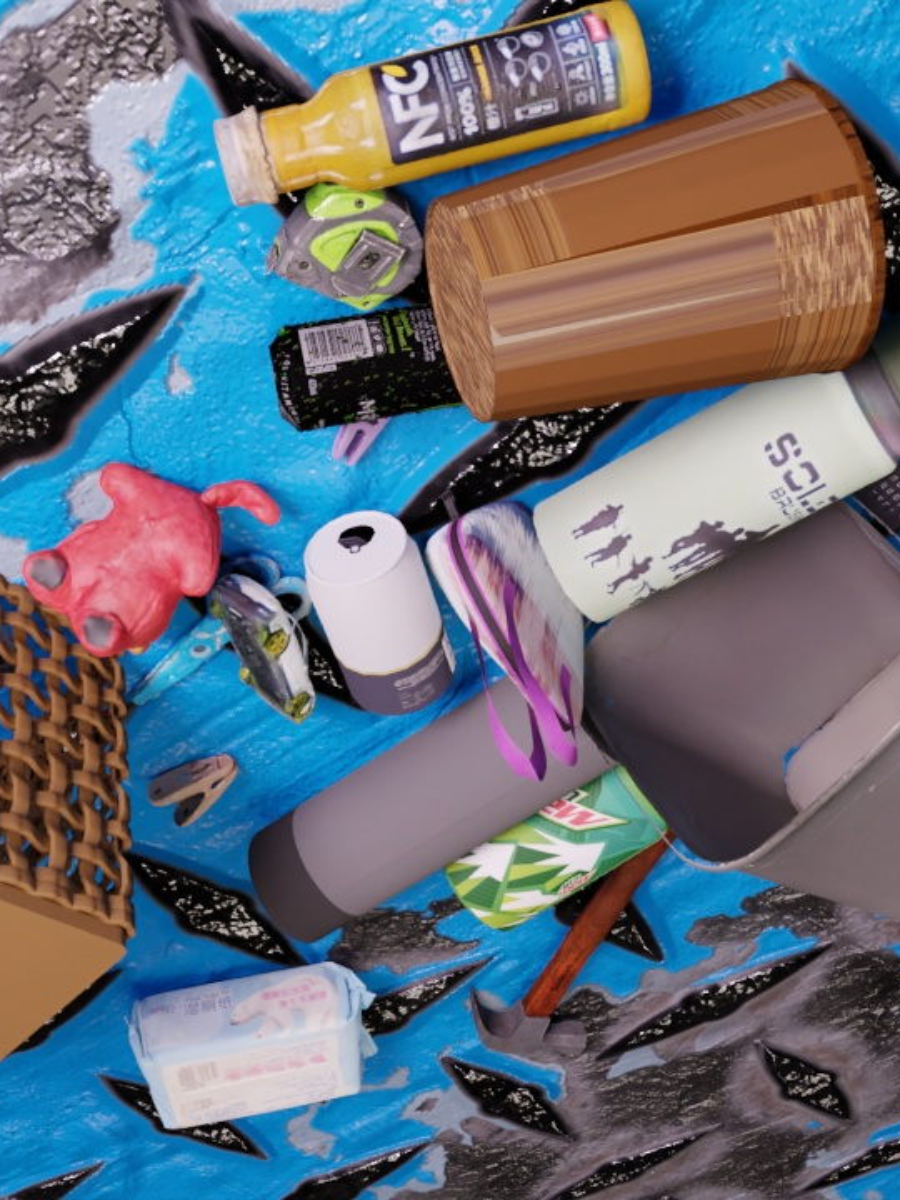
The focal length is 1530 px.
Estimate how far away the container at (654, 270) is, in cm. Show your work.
Edges: (431, 288), (878, 212)
Actual size: about 20.2 cm
Apparent size = sqrt((878 - 431)^2 + (288 - 212)^2) = 453 px
Distance from the camera = focal length * actual size / apparent size = 1530 * 20.2 / 453 = 68.2 cm
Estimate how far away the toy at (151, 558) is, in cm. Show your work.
Edges: (250, 480), (86, 650)
Actual size: about 12.7 cm
Apparent size = sqrt((250 - 86)^2 + (650 - 480)^2) = 236 px
Distance from the camera = focal length * actual size / apparent size = 1530 * 12.7 / 236 = 82.3 cm
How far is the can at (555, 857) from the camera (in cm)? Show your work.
Edges: (465, 906), (646, 798)
Actual size: about 13.9 cm
Apparent size = sqrt((646 - 465)^2 + (906 - 798)^2) = 211 px
Distance from the camera = focal length * actual size / apparent size = 1530 * 13.9 / 211 = 100.8 cm
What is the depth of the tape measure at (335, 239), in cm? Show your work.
Edges: (288, 216), (422, 269)
Actual size: about 6.8 cm
Apparent size = sqrt((422 - 288)^2 + (269 - 216)^2) = 144 px
Distance from the camera = focal length * actual size / apparent size = 1530 * 6.8 / 144 = 72.2 cm
